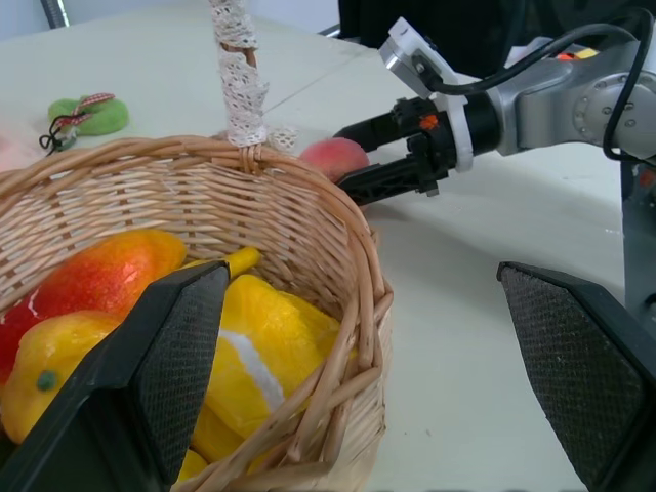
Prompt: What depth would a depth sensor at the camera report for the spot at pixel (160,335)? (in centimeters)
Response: About 6.6 cm

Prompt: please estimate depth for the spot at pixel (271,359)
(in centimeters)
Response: About 17.6 cm

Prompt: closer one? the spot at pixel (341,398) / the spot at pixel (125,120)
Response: The spot at pixel (341,398)

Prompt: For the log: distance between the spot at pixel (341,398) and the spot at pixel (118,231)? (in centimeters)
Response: About 18.5 cm

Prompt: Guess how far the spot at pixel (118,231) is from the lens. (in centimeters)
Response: About 23.6 cm

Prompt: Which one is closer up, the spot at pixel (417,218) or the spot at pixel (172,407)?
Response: The spot at pixel (172,407)

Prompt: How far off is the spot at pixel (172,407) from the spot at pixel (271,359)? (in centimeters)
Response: About 10.8 cm

